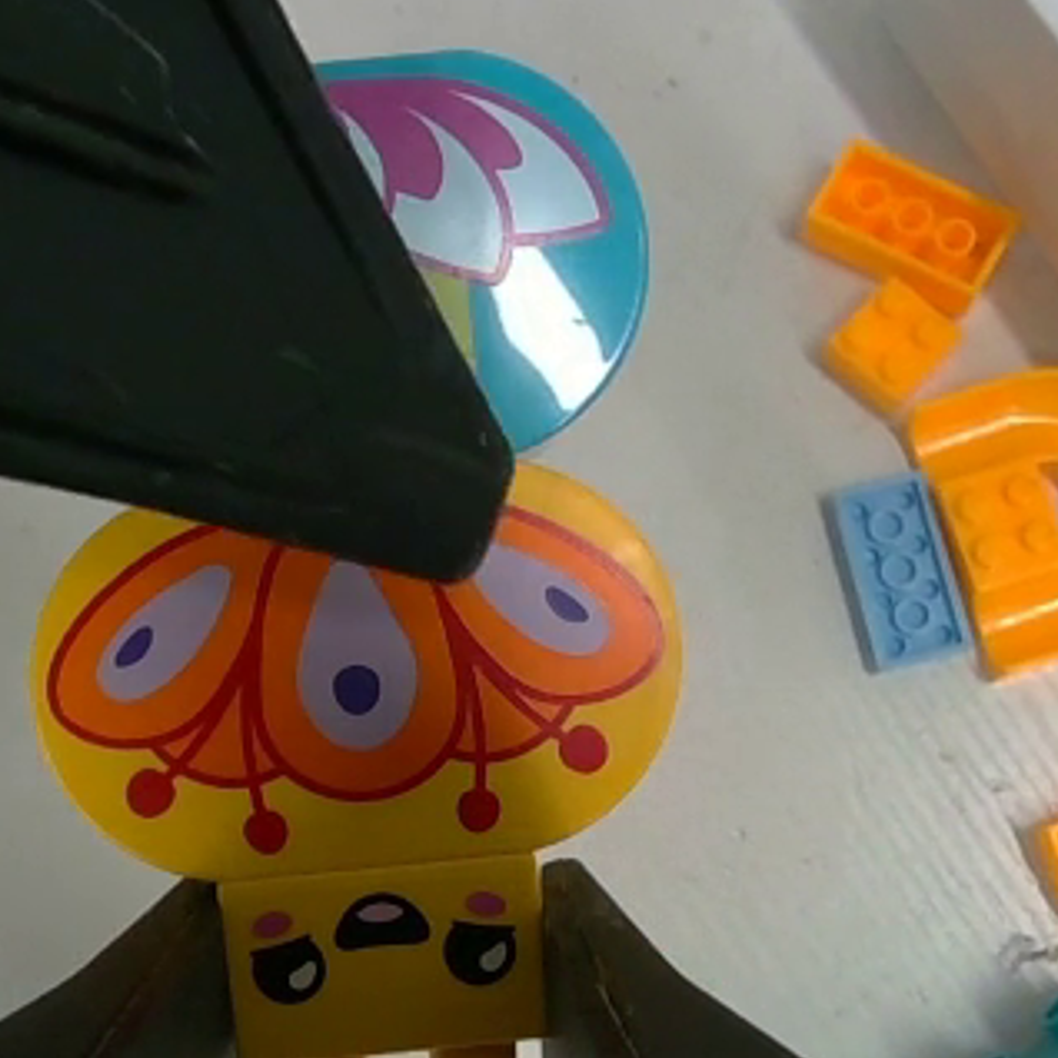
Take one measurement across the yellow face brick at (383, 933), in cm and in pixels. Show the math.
Real size: about 1.9 cm
Edge pixels: (378, 868), (395, 1054)
Size in pixels = sqrt((395 - 378)^2 + (1054 - 868)^2) = 187 px
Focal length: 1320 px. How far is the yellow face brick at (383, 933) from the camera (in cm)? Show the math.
Distance = focal length * real size / size in pixels = 1320 * 1.9 / 187 = 13.4 cm
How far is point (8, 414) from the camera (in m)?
0.091
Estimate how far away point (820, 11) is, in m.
0.236
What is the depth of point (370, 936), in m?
0.129
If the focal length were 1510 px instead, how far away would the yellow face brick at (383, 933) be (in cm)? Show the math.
Distance = focal length * real size / size in pixels = 1510 * 1.9 / 187 = 15.3 cm
